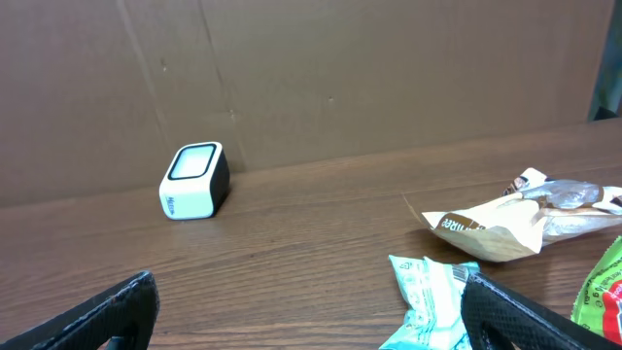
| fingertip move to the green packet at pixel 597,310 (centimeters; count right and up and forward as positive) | [18.8, -9.5, 7.9] |
